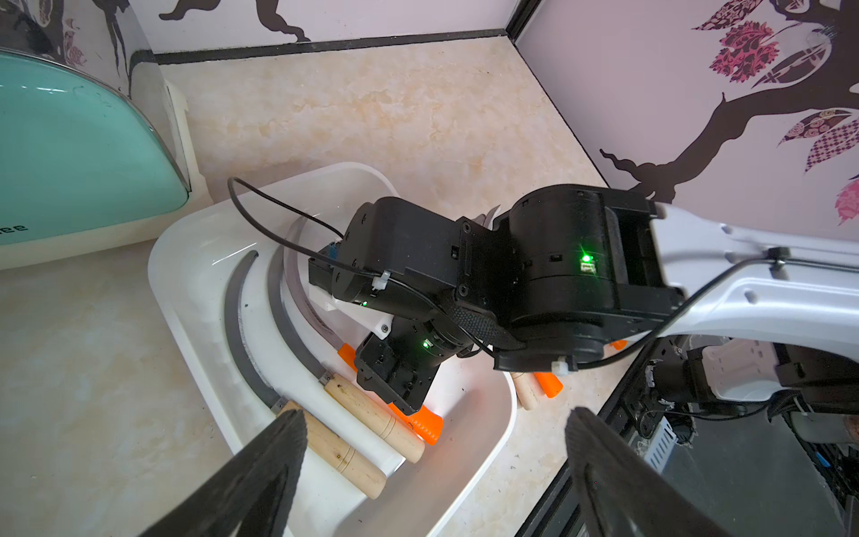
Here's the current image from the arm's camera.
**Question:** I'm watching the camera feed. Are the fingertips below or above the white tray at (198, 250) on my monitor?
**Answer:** below

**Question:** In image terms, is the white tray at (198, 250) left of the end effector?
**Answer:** yes

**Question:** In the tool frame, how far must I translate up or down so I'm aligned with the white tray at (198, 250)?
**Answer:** 4.0 cm down

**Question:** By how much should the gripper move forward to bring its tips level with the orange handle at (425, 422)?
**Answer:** 16.3 cm

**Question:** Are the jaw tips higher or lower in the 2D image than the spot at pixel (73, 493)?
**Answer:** higher

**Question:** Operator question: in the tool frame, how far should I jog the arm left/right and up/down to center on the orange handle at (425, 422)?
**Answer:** 0.8 cm to the left; 22.4 cm down

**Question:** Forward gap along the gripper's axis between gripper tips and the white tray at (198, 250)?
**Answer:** 20.2 cm

